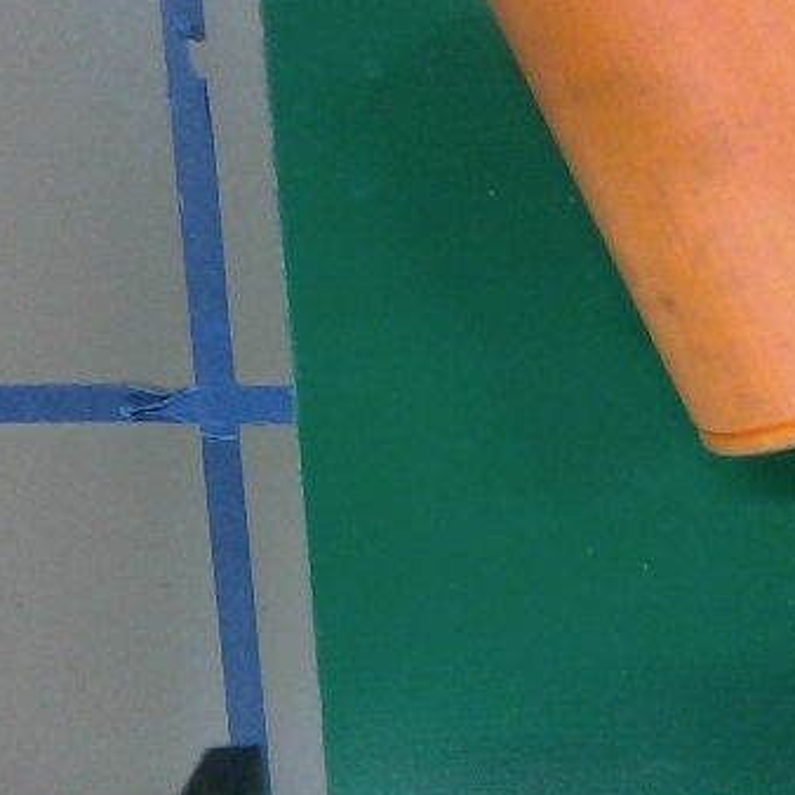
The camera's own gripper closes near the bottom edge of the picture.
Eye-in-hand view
**Question:** How much should the hand move in the plane normal to the approach direction to point right at the plain orange cylinder near (671, 10), in centimetres? Answer in a sentence.
**Answer:** The move is 0.9 cm to the right and 10.8 cm up.

